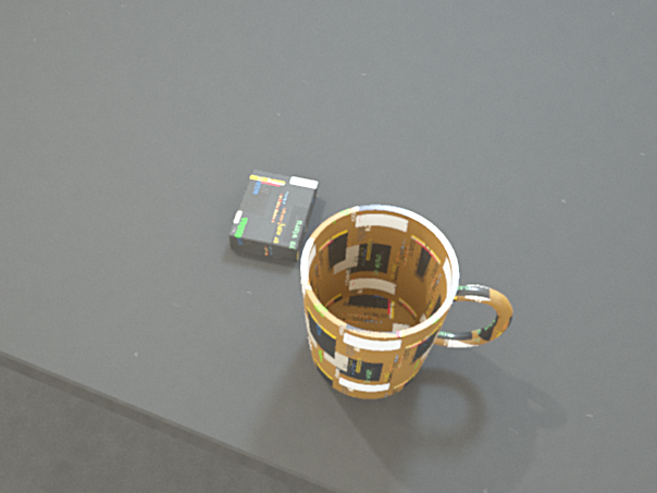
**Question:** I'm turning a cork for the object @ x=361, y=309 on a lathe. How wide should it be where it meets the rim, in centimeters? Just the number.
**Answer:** 8.7

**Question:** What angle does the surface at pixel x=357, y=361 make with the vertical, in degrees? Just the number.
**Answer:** 3

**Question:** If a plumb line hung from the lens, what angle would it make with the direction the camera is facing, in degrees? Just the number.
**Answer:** 34

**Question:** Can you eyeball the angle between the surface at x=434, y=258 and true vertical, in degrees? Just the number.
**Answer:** 2

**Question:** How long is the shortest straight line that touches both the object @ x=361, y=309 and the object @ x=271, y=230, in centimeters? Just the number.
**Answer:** 4.5

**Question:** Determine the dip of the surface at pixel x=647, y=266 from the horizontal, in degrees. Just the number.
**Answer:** 0

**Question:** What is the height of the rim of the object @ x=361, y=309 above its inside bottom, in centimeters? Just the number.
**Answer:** 9.5

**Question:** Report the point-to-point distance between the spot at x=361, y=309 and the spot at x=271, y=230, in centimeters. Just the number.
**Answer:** 9.1

